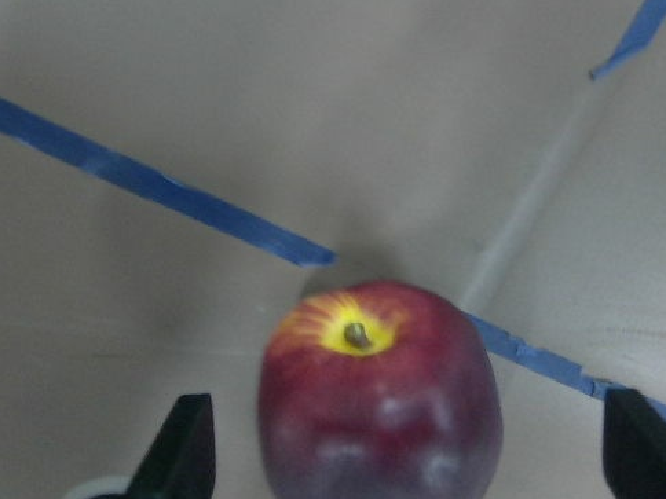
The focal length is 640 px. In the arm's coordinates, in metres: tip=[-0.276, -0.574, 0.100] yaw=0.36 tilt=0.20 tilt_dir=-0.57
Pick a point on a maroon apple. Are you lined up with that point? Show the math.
Maroon apple: pixel (388, 389)
Spot straight below the gripper: (356, 258)
Offset right in the image ~ 0.002 m
Offset up in the image ~ -0.019 m
Image right, in the arm's axes = (cos(yaw), sin(yaw)) = (cos(0.36), sin(0.36)) = (0.936, 0.352)
Image up, in the arm's axes = (-sin(yaw), cos(yaw)) = (-0.352, 0.936)
Move = offset right * image right + offset up * image up = 0.002 * (0.936, 0.352) + (-0.019) * (-0.352, 0.936) = (0.009, -0.017) m
Goal = tip + move = (-0.276, -0.574) + (0.009, -0.017) = (-0.267, -0.591) m
Length of the move = sqrt(0.009**2 + (-0.017)**2) = 0.019 m
Lined up (within 0.02 m)? 0.019 < 0.02, so yes
